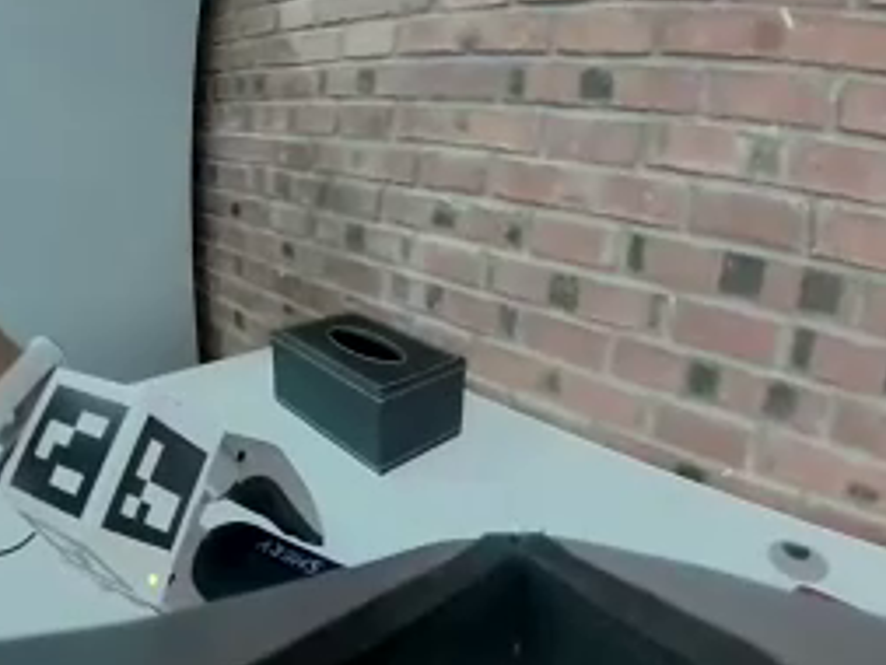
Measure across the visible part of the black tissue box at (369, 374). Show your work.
Actual size ≈ 14.6 cm
Edges: (337, 447), (392, 326)
Size in pixels = √((392 − 337)² + (447 − 326)²) = 133 px
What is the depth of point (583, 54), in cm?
55.6
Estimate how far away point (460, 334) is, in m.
0.711
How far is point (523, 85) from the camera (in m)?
0.599
